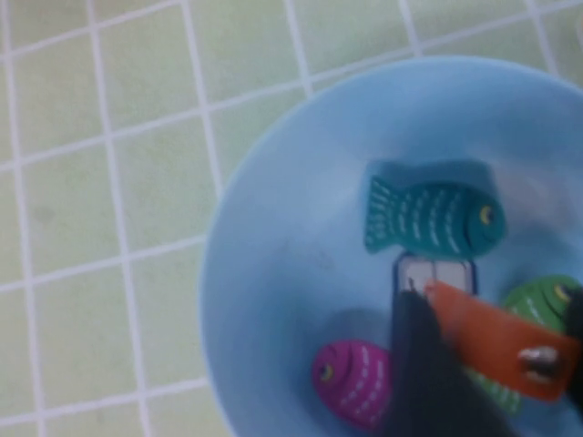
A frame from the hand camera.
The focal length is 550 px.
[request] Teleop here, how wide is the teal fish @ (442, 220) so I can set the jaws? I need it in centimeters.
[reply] 2.7
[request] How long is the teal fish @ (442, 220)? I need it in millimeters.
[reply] 47
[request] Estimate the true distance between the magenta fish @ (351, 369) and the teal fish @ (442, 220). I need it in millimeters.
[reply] 60
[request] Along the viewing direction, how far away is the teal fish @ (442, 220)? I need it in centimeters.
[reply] 19.2
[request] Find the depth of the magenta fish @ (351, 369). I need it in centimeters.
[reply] 17.8
